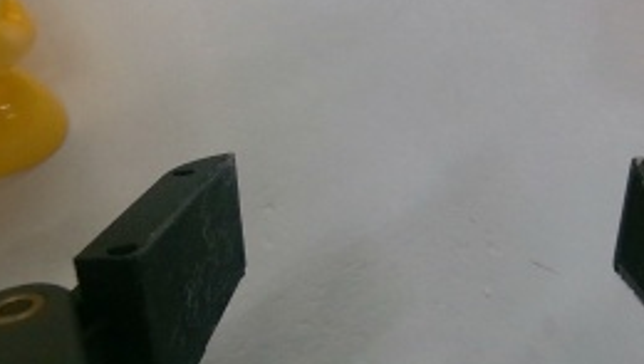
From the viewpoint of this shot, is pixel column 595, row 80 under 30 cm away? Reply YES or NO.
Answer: YES
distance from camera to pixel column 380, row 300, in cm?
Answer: 13.8 cm
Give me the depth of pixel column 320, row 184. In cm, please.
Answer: 15.3 cm
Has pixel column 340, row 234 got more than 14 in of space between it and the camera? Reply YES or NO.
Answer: NO
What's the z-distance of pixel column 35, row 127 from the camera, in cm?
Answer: 14.8 cm
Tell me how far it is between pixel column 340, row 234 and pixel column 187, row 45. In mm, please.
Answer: 77 mm
